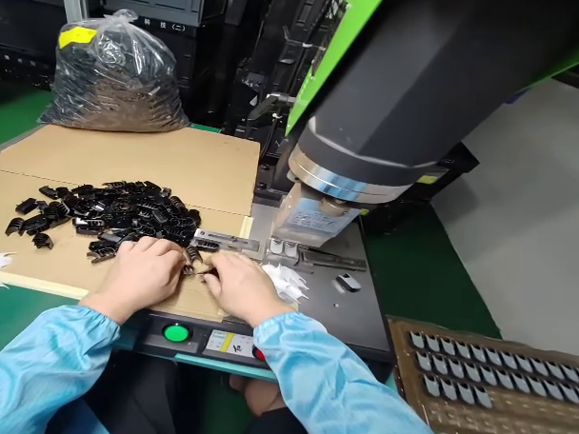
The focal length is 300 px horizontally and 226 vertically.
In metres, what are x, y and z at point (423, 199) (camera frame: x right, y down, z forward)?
(0.757, -0.138, 2.028)

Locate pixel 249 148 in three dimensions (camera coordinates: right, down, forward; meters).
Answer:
(-0.126, -0.281, 0.929)

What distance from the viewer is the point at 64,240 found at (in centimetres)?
44.8

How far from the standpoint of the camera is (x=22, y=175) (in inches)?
20.75

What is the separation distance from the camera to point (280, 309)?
0.425 m

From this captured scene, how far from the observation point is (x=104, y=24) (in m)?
0.585

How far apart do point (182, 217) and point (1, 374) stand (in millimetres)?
381

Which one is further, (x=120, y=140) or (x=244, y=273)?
(x=120, y=140)

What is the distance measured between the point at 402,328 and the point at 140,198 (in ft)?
2.346

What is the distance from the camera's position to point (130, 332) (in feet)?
1.432

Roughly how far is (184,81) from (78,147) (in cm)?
83.3

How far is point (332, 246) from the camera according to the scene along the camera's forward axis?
70.9cm

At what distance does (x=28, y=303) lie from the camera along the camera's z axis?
352mm

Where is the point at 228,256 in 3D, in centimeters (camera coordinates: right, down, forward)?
(-9.7, 8.3, 46.9)

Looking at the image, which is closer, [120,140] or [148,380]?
[148,380]

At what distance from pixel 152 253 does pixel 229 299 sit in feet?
0.451

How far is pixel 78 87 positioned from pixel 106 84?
7.9 cm

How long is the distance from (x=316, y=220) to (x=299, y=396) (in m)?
0.281

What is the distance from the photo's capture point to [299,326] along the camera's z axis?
387mm

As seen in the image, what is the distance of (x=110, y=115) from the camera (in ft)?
2.264
